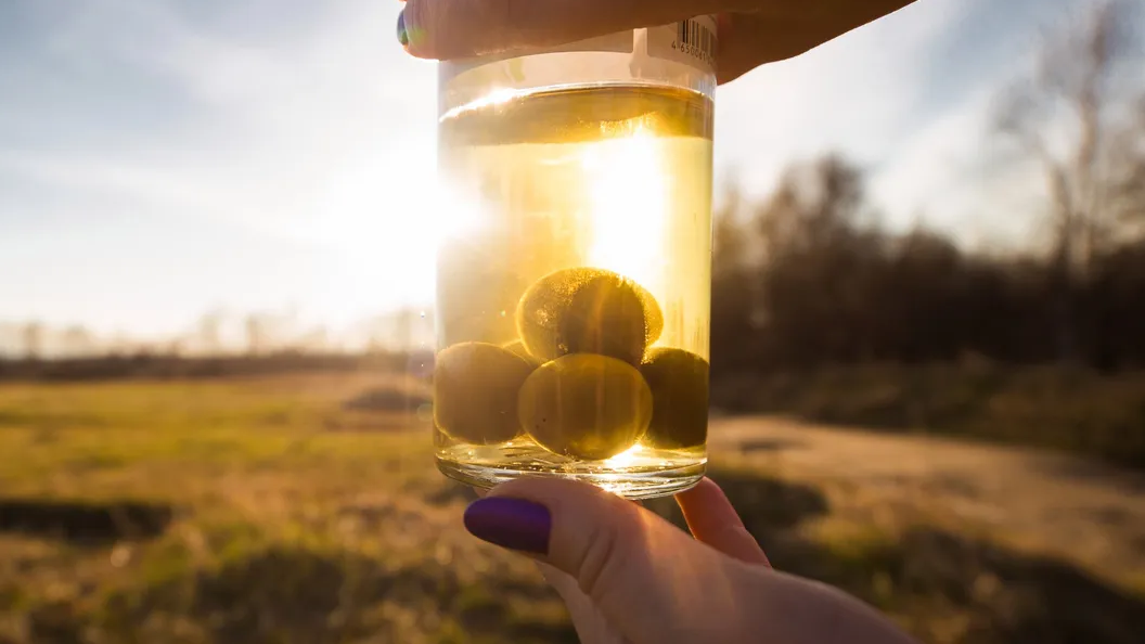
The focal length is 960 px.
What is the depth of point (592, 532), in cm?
17.4
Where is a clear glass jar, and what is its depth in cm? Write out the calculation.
Location: (576, 262)
Opposite edges: (563, 475), (592, 41)
Apparent span = √((592 - 563)² + (475 - 41)²) = 435 px
Physical span ≈ 9.2 cm
Depth = focal length · physical span / apparent span = 960 · 9.2 / 435 = 20.3 cm
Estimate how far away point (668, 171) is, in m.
0.208
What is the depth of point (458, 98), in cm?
21.4
